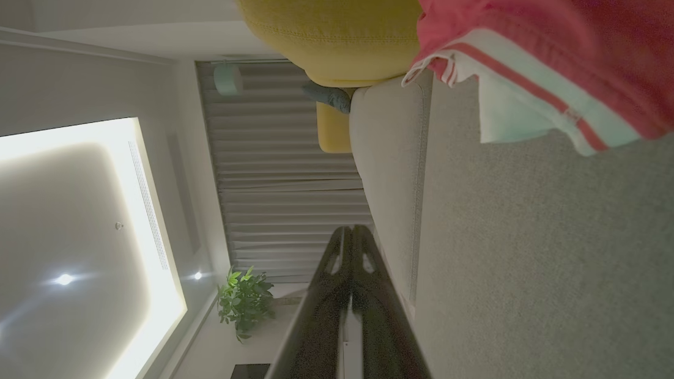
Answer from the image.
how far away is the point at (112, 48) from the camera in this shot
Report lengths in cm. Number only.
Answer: 241.1
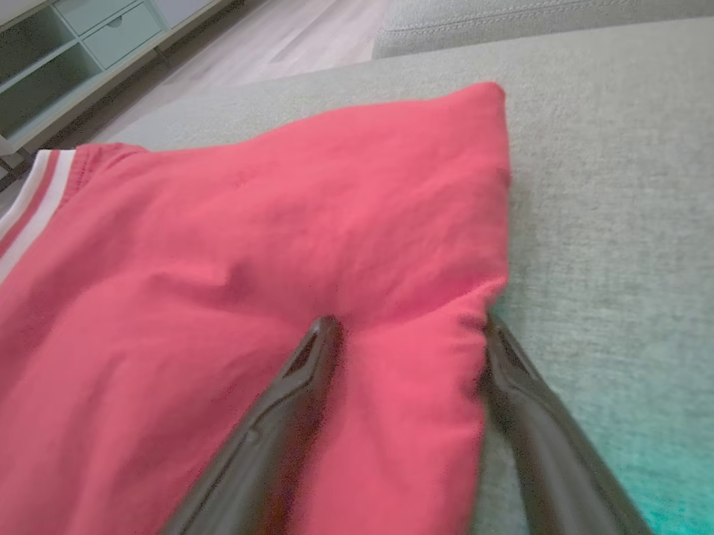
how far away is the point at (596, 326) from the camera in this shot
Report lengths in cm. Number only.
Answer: 8.2
